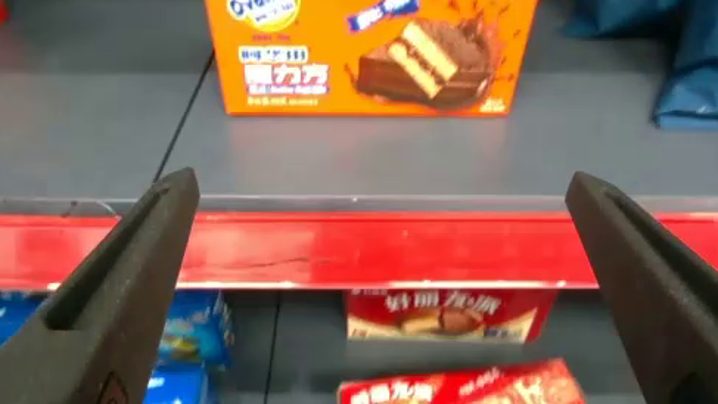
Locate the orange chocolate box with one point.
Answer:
(373,24)

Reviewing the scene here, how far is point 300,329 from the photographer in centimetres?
66.9

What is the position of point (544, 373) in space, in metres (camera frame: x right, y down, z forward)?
(0.196, 0.181, 0.511)

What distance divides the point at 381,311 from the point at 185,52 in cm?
40.1

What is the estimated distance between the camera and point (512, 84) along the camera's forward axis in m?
0.307

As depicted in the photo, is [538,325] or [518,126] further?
[538,325]

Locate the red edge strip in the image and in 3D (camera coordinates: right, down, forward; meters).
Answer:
(354, 248), at (-0.002, 0.024, 0.248)

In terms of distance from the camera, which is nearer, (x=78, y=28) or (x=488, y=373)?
(x=78, y=28)

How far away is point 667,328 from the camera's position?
0.086 meters

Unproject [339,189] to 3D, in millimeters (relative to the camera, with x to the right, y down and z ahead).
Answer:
(-10, -7, 254)

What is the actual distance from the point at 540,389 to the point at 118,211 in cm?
44.3

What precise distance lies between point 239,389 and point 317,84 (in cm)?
46.2

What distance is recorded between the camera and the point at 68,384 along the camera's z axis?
0.066 meters

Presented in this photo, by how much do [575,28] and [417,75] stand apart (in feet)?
0.646

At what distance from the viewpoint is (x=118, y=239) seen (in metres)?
0.094

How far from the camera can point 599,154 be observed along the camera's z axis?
0.928 ft

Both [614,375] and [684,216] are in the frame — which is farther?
[614,375]

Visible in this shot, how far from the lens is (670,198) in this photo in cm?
25.1

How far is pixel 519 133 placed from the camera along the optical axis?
0.300 meters
